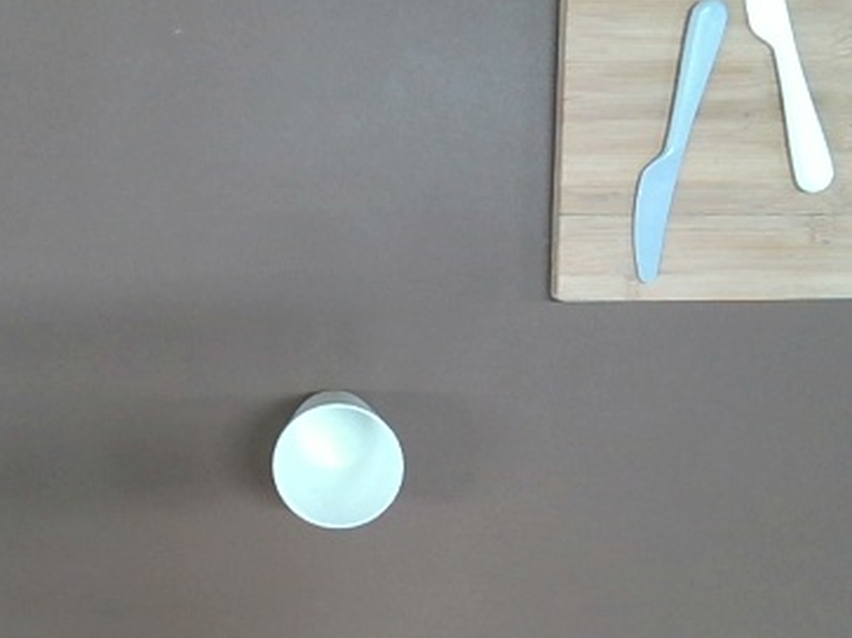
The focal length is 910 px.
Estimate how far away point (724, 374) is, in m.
0.603
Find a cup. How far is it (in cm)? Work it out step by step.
Location: (339, 460)
Endpoints: (291, 508), (382, 417)
Span in the image = sqrt((382 - 291)**2 + (508 - 417)**2) = 129 px
Actual span ~ 7.8 cm
Distance = focal length * actual span / span in the image = 910 * 7.8 / 129 = 55.0 cm
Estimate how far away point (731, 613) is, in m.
0.633
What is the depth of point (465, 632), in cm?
63.7
